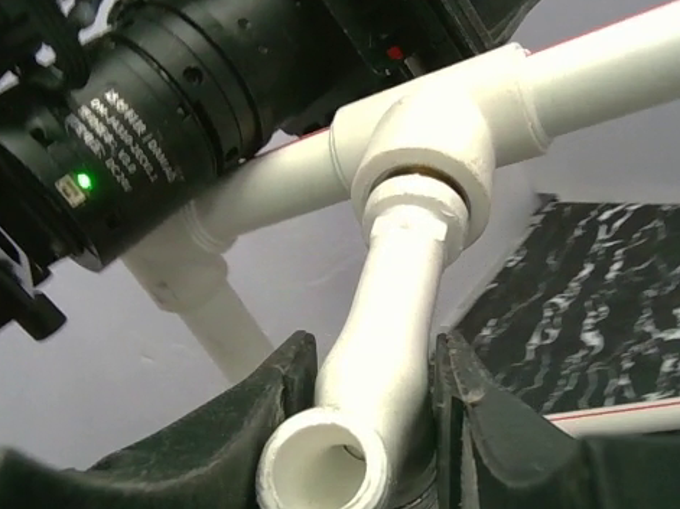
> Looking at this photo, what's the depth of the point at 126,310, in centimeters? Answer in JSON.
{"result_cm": 57.6}
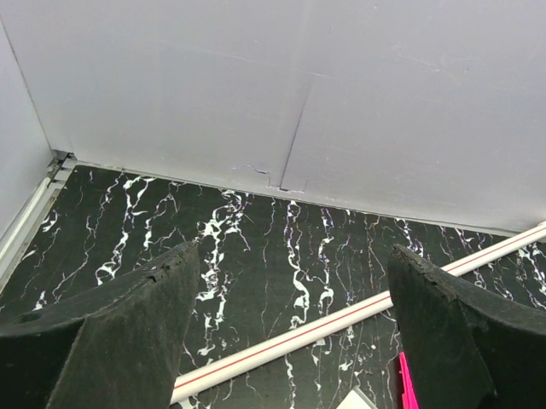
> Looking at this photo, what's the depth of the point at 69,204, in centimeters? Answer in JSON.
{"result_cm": 58.8}
